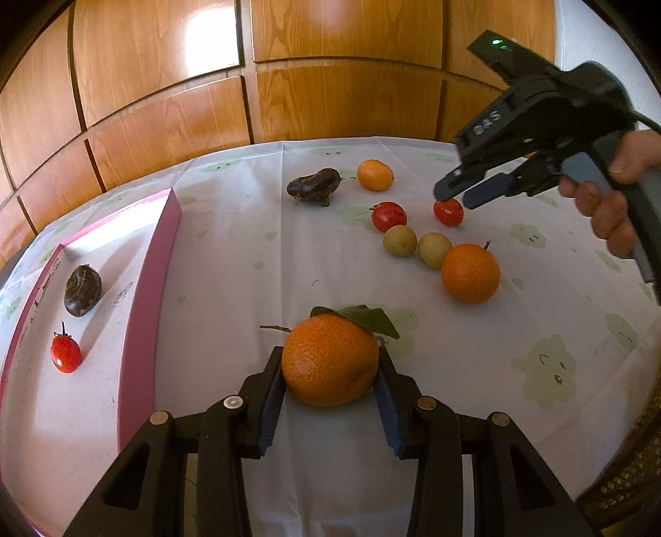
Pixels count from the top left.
What's the depth to the red tomato at <386, 215>? Answer: From the lens, the red tomato at <386, 215> is about 0.189 m away.
What's the depth to the orange at <329, 355>? Answer: From the lens, the orange at <329, 355> is about 0.088 m away.
Test: the orange at <329, 355> width greater than 0.02 m? Reply YES or NO. Answer: YES
